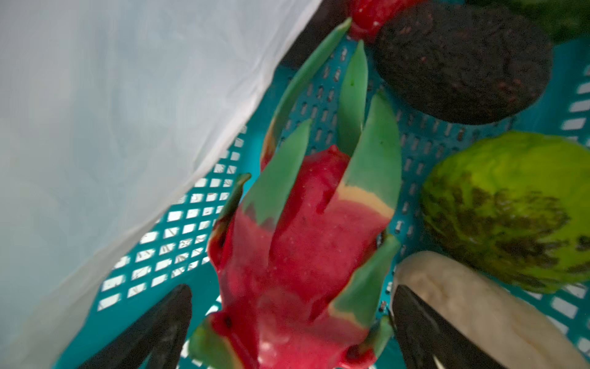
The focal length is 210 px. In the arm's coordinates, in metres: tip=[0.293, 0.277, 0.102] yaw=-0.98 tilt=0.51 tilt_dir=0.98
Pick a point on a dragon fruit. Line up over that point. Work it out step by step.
Dragon fruit: at (302, 263)
Going straight down, the gripper lands at: (290, 297)
Gap right in the image ≈ 0.007 m
Gap up in the image ≈ 0.017 m
Image right, in the arm's axes = (cos(yaw), sin(yaw)) = (cos(-0.98), sin(-0.98)) = (0.557, -0.830)
Image up, in the arm's axes = (-sin(yaw), cos(yaw)) = (0.830, 0.557)
Move = gap right · image right + gap up · image up = 0.007 · (0.557, -0.830) + 0.017 · (0.830, 0.557) = (0.018, 0.004) m
Target = tip + move = (0.293, 0.277) + (0.018, 0.004) = (0.311, 0.281) m
Length of the move = √(0.018² + 0.004²) = 0.018 m
Lined up already (within 0.02 m)? 0.018 < 0.02, so yes
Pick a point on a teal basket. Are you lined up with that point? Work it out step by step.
Teal basket: at (167, 260)
Going straight down, the gripper lands at: (290, 297)
Gap right in the image ≈ -0.101 m
Gap up in the image ≈ -0.006 m (measured in the arm's xy plane; from this camera angle, the point appears above the landing spot)
Image right, in the arm's axes = (cos(yaw), sin(yaw)) = (cos(-0.98), sin(-0.98)) = (0.557, -0.830)
Image up, in the arm's axes = (-sin(yaw), cos(yaw)) = (0.830, 0.557)
Move = gap right · image right + gap up · image up = -0.101 · (0.557, -0.830) + (-0.006) · (0.830, 0.557) = (-0.061, 0.080) m
Target = tip + move = (0.293, 0.277) + (-0.061, 0.080) = (0.232, 0.357) m
Length of the move = √((-0.061)² + 0.080²) = 0.101 m
Lined up (within 0.02 m)? 0.101 ≥ 0.02, so no
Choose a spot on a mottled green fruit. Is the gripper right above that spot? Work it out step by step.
Mottled green fruit: at (505, 200)
Going straight down, the gripper lands at: (290, 297)
Gap right in the image ≈ 0.097 m
Gap up in the image ≈ 0.041 m
Image right, in the arm's axes = (cos(yaw), sin(yaw)) = (cos(-0.98), sin(-0.98)) = (0.557, -0.830)
Image up, in the arm's axes = (-sin(yaw), cos(yaw)) = (0.830, 0.557)
Move = gap right · image right + gap up · image up = 0.097 · (0.557, -0.830) + 0.041 · (0.830, 0.557) = (0.088, -0.058) m
Target = tip + move = (0.293, 0.277) + (0.088, -0.058) = (0.381, 0.219) m
Length of the move = √(0.088² + (-0.058)²) = 0.105 m
Lined up (within 0.02 m)? 0.105 ≥ 0.02, so no
